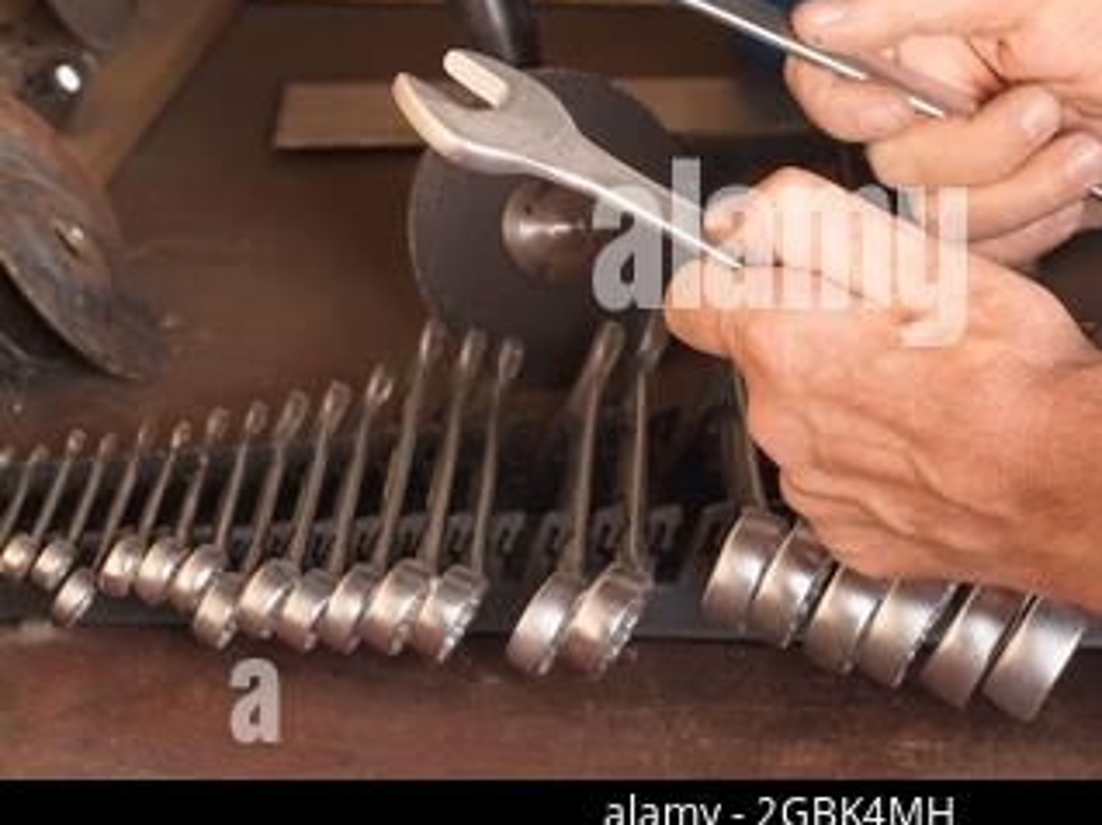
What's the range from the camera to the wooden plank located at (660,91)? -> 83.2 in, roughly.
